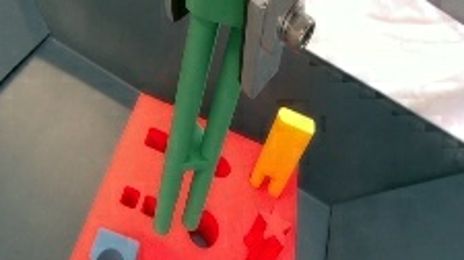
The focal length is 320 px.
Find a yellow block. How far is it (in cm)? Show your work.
Pixel: (291, 133)
Opposite edges: (268, 177), (300, 114)
Apparent size = √((300 - 268)² + (177 - 114)²) = 71 px
True size ≈ 7.8 cm
Depth = focal length × true size / apparent size = 320 × 7.8 / 71 = 35.2 cm
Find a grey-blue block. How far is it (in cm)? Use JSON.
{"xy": [112, 256], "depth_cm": 29.3}
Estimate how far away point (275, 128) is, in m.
0.349
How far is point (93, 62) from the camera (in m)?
0.526
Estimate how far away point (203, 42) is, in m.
0.140
